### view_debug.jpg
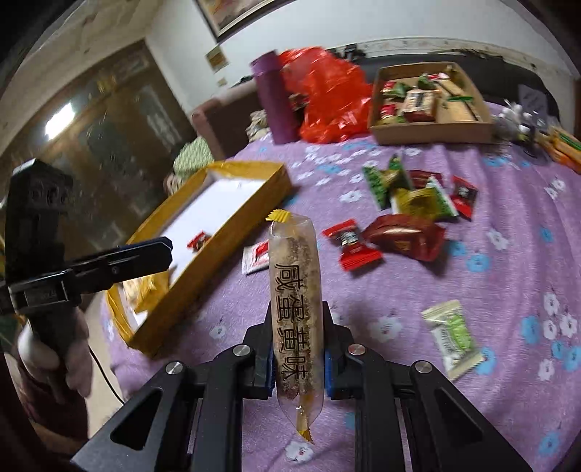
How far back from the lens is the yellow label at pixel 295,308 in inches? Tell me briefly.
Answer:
Depth: 3.2 in.
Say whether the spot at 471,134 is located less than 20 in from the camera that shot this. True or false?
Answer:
True
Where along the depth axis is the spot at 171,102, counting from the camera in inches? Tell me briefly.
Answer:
About 92.6 in.
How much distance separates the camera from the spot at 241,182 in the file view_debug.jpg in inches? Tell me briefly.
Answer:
Around 15.3 in.
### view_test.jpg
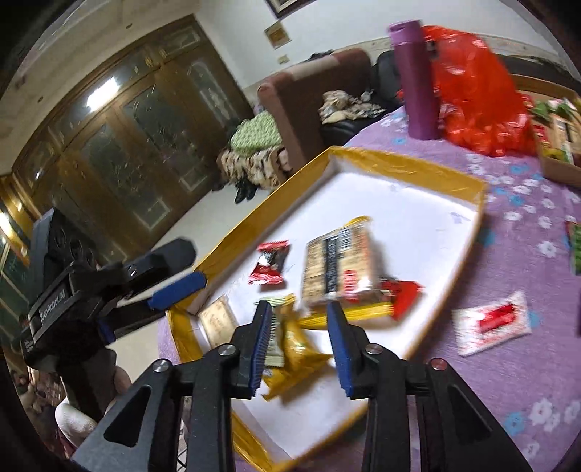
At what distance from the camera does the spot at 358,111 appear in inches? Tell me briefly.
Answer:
About 43.6 in from the camera.
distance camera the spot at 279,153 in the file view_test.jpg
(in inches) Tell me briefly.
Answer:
Approximately 59.0 in.
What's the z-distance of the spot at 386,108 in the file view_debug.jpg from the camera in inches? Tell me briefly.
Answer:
13.1 in, roughly.
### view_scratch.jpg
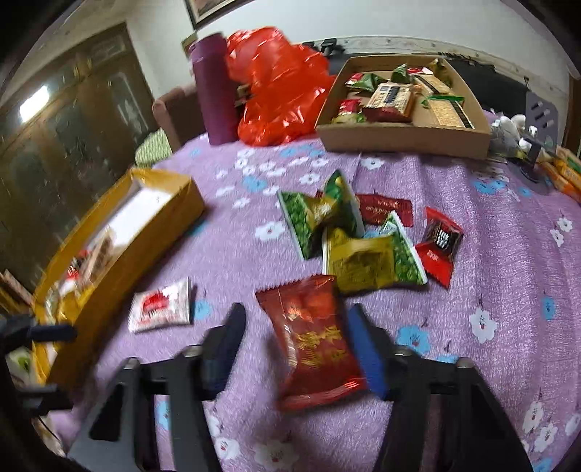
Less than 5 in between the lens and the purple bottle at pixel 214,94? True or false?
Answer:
False
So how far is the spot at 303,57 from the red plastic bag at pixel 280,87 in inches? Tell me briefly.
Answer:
About 2.4 in, straight-line.
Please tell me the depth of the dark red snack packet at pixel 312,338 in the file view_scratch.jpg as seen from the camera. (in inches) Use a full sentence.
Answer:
The dark red snack packet at pixel 312,338 in the file view_scratch.jpg sits about 4.1 in away.
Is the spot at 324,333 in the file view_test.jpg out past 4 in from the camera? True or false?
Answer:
True
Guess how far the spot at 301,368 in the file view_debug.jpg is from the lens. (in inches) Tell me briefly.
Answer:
Its depth is about 3.1 in.
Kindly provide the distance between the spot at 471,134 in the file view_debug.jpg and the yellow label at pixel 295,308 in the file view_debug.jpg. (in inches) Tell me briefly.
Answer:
approx 13.4 in
